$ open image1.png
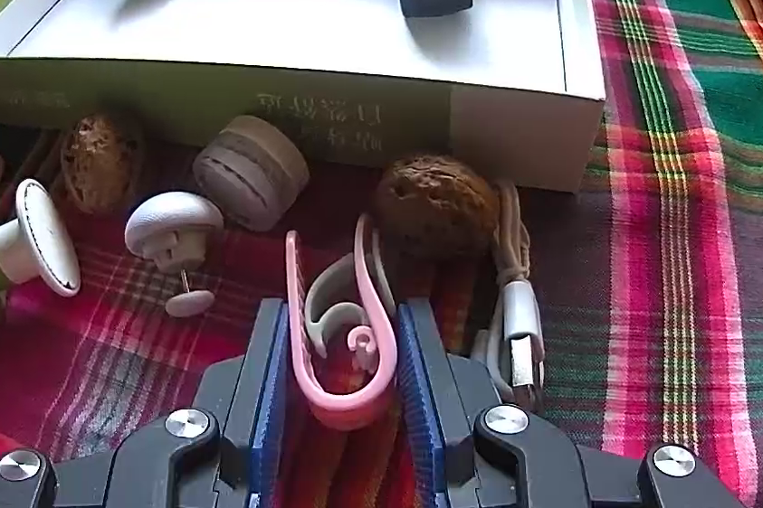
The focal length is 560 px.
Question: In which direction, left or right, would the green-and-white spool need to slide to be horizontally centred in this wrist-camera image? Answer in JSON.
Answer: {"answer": "right"}

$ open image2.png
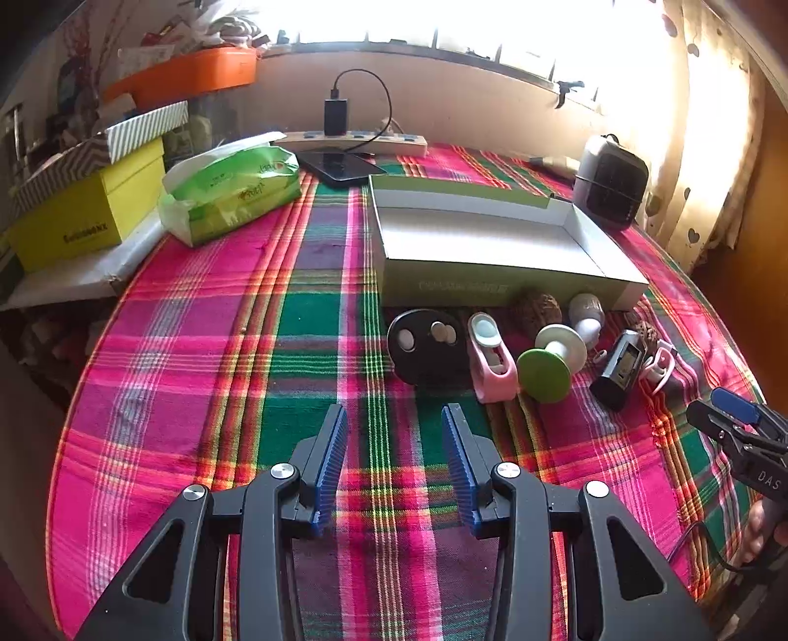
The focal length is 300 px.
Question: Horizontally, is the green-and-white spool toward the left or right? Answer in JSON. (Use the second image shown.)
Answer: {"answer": "right"}

